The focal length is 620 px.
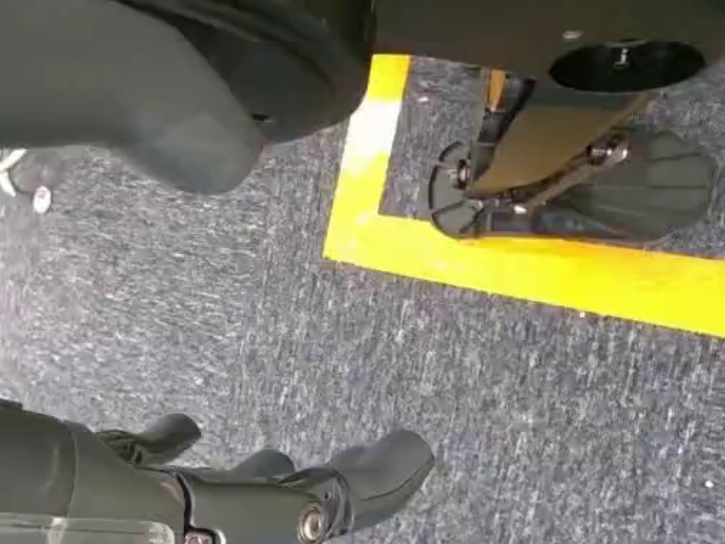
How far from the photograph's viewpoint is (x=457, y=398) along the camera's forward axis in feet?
2.074

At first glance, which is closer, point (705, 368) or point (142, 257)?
point (705, 368)

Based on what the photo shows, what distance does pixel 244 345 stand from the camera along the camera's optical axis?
2.559 feet

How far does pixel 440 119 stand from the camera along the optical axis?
66.9 centimetres

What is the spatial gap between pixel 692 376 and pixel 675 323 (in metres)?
0.044

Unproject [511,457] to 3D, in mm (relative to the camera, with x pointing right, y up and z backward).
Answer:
(137, -173, -600)

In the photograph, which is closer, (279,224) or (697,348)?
(697,348)

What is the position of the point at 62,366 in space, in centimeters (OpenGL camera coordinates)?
(-50.9, -16.1, -98.8)

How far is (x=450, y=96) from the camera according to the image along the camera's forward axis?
0.667 m

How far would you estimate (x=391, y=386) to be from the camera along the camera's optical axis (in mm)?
672

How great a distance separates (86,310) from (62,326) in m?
0.076

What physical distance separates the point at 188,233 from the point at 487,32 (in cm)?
70.8

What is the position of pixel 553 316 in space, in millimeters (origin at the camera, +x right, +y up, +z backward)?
(169, -41, -594)

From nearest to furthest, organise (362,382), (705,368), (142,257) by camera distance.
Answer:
(705,368) < (362,382) < (142,257)

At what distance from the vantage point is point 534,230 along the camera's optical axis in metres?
0.595

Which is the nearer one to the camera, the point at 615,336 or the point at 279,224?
the point at 615,336

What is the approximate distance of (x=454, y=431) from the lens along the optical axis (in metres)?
0.632

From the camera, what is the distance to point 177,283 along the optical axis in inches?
33.64

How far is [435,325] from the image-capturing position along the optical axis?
2.137ft

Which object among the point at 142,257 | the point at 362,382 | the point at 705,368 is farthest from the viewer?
the point at 142,257

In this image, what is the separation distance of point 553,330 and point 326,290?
0.826 feet

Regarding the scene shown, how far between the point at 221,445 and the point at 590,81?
26.36 inches

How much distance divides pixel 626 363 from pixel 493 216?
0.171 metres
